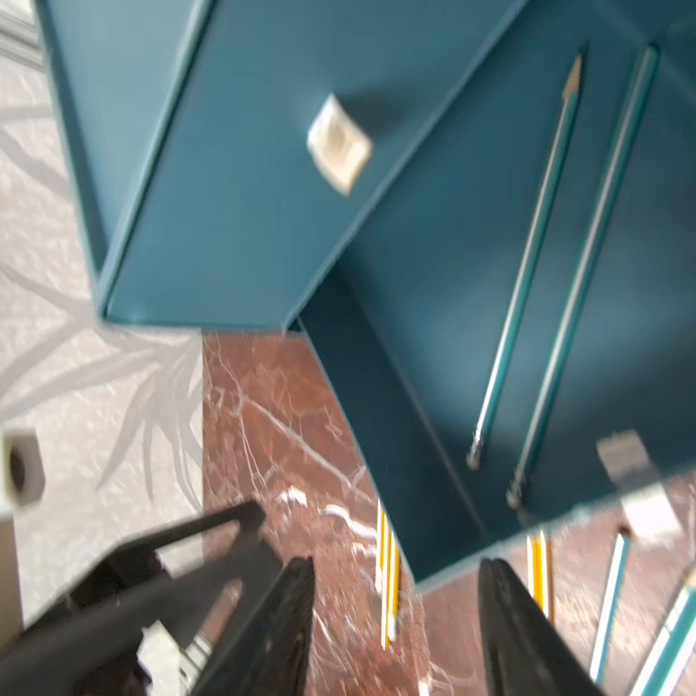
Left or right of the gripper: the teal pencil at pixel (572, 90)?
right
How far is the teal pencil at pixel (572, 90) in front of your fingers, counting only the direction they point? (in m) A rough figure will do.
0.14 meters
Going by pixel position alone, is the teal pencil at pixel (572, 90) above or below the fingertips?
above
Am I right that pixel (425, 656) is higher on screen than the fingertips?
no
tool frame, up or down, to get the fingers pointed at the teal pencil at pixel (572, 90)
up
